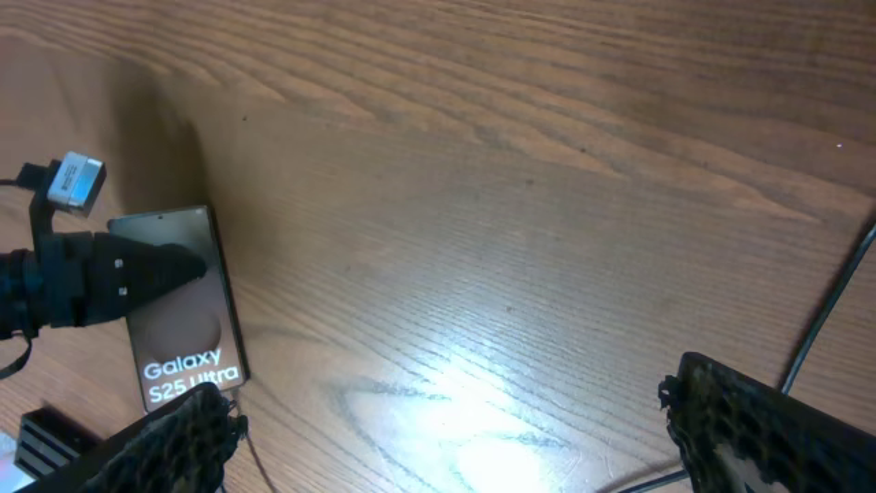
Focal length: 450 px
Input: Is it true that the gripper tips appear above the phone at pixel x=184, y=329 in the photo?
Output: No.
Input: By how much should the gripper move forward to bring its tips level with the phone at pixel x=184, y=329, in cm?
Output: 23.7 cm in the pointing direction.
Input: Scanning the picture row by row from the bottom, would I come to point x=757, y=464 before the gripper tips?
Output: Yes.
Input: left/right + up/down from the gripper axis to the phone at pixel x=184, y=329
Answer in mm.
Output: The gripper should go 213 mm to the left and 149 mm down.
